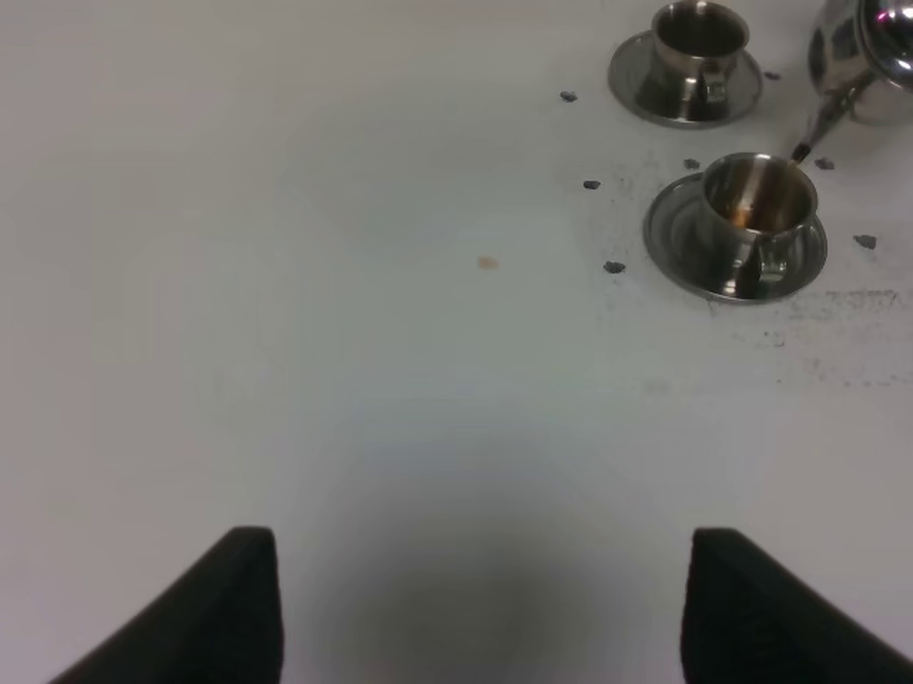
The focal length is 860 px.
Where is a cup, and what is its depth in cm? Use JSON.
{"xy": [759, 203], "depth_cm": 46.0}
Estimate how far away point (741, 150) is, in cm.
52.0
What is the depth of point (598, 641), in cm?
35.7
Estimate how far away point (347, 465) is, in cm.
40.1
